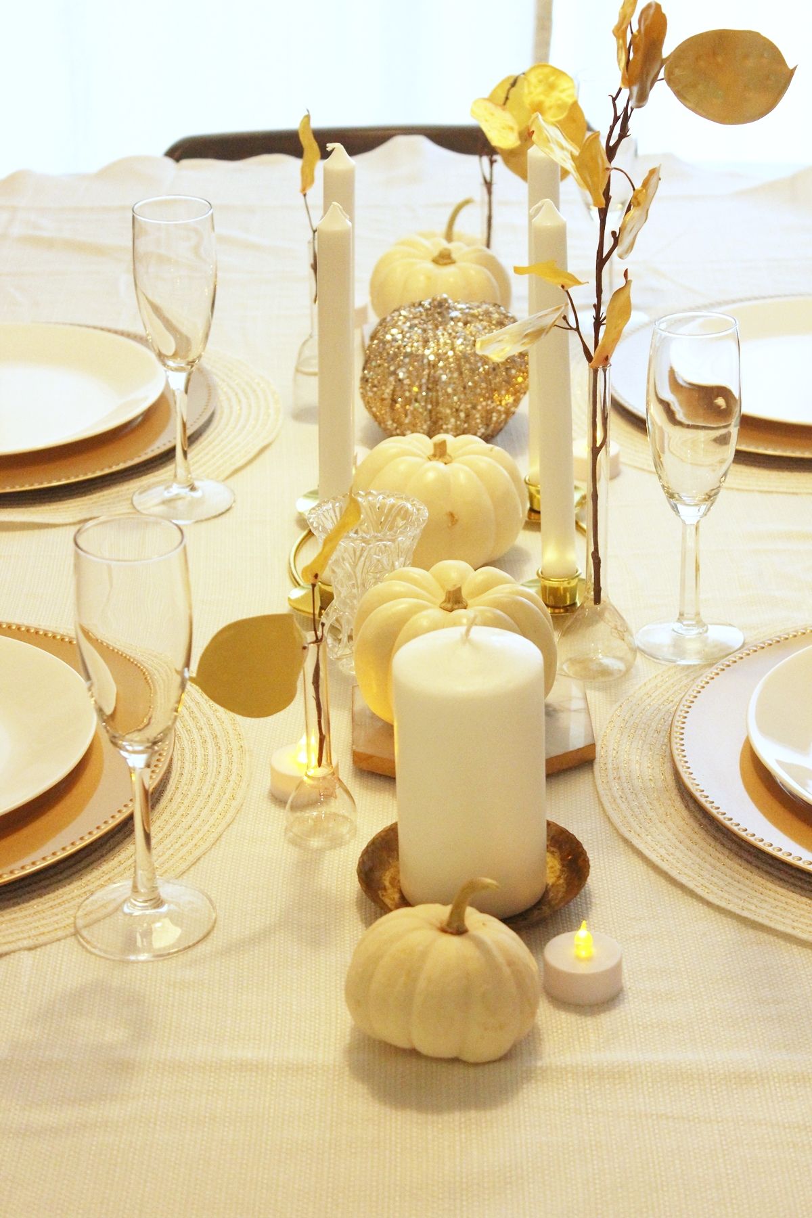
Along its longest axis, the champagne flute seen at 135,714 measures 8 inches.
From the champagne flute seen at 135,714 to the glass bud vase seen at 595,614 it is 13 inches.
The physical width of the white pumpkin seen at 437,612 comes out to 4 inches.
